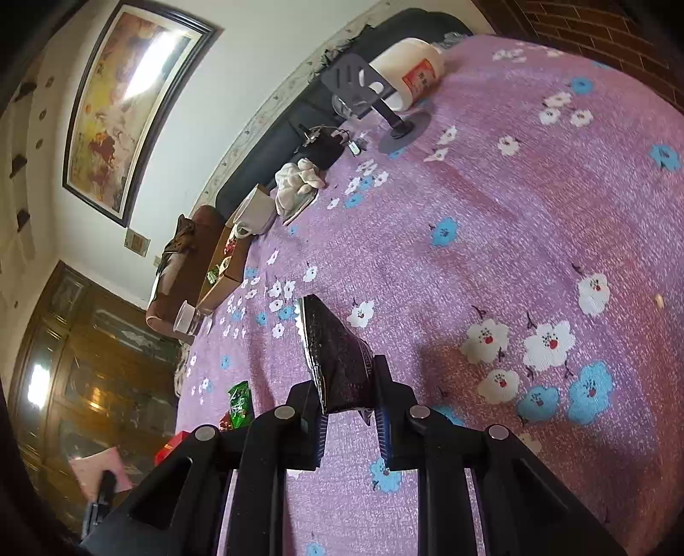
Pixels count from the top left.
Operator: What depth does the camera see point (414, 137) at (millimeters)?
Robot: 257 mm
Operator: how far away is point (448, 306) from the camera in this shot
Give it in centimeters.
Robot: 14.8 cm
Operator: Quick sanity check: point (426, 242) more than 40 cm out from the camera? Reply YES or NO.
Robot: NO
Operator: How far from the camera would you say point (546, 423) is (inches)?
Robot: 3.2 in
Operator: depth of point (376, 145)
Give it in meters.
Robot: 0.316 m
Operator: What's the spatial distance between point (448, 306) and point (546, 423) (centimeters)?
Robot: 8.8 cm
